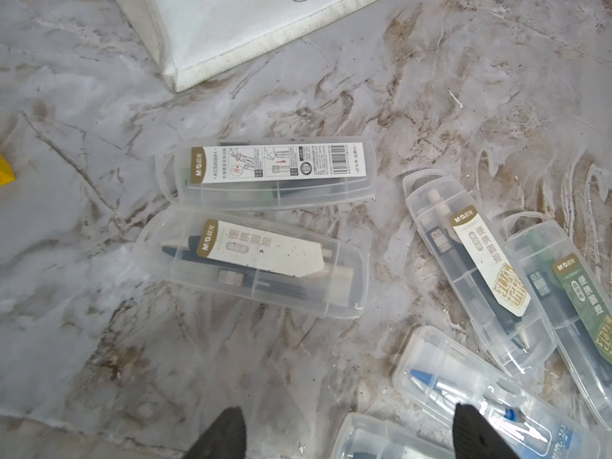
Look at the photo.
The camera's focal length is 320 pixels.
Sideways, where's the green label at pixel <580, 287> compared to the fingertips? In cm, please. right by 15.1 cm
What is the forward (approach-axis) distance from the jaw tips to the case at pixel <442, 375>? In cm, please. 7.7 cm
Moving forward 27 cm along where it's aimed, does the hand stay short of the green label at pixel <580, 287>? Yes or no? no
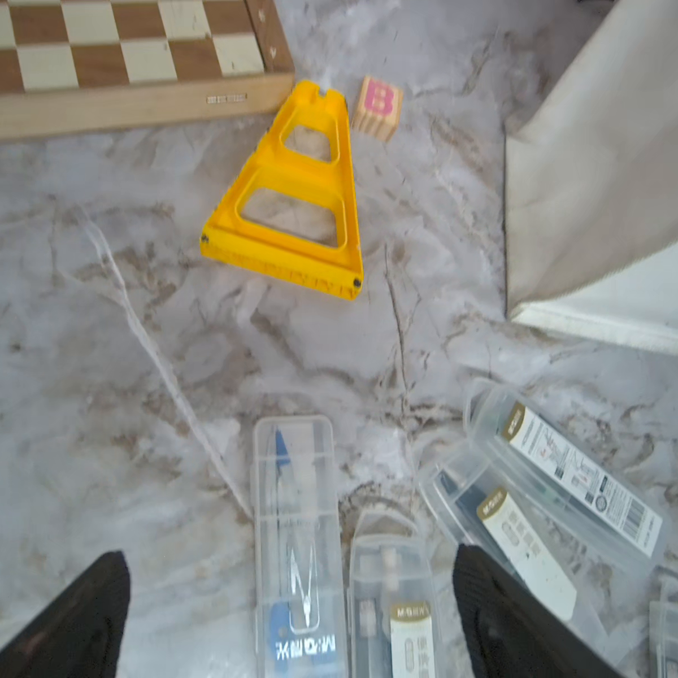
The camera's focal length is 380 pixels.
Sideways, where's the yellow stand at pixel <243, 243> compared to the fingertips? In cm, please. left by 3.0 cm
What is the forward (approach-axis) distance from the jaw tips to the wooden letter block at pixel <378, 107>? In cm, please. 24.3 cm
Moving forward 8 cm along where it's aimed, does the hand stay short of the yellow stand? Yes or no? yes
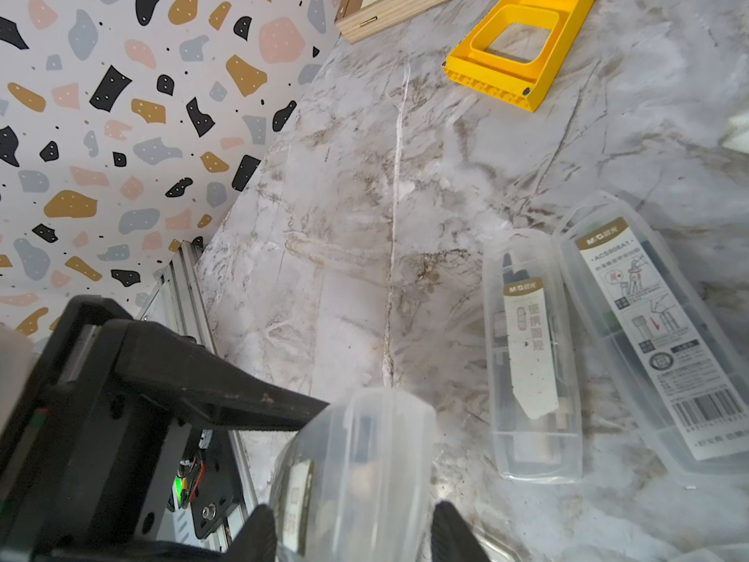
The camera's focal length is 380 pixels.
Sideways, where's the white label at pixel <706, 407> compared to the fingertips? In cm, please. right by 14.9 cm
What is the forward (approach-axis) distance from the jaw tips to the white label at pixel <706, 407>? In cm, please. 6.4 cm
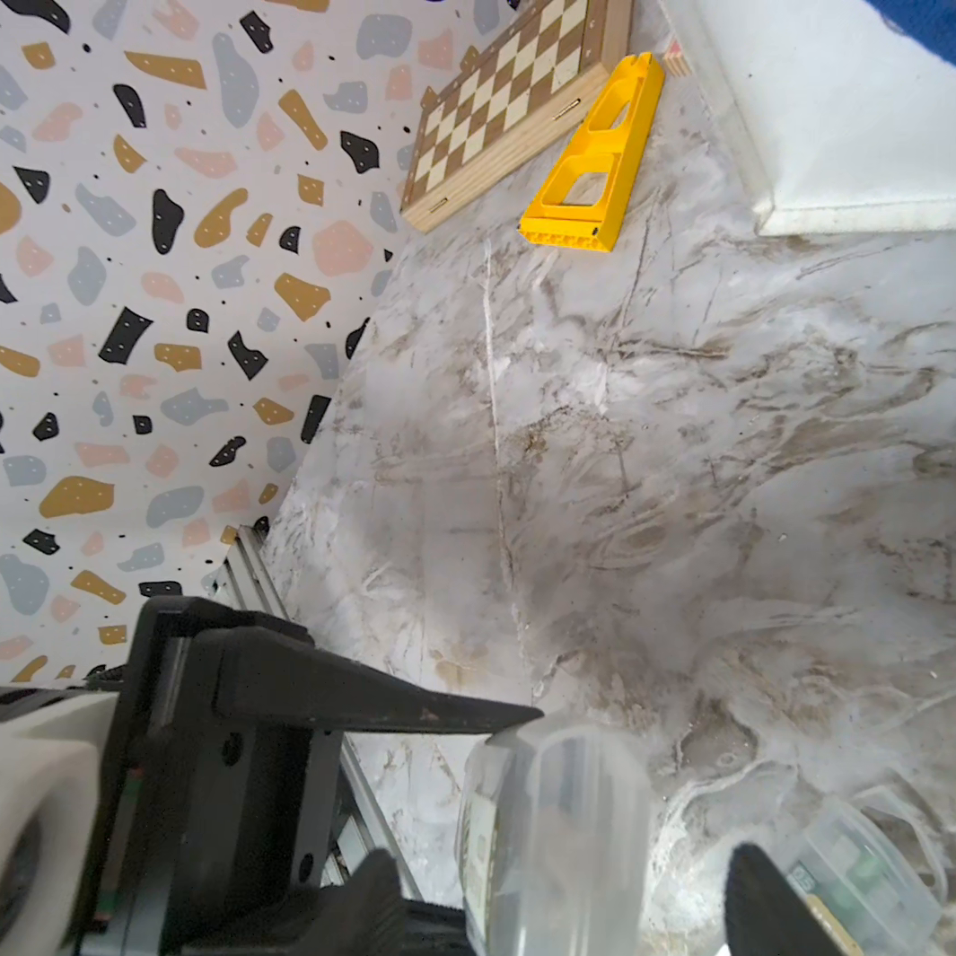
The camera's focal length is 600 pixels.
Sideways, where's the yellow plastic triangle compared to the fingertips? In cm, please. right by 2.7 cm
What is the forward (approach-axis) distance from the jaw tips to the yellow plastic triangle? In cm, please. 41.4 cm
